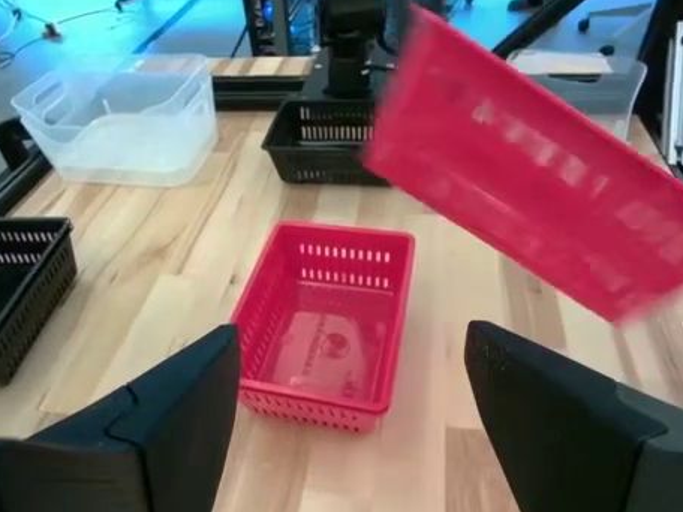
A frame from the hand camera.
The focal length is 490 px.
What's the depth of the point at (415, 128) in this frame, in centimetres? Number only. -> 18.2
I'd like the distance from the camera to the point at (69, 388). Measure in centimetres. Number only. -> 36.7
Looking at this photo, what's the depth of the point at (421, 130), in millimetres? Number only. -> 182
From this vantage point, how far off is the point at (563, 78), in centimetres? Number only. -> 65.9
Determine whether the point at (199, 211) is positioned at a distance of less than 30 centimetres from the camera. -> No
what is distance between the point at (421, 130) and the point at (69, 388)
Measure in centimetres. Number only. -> 34.2
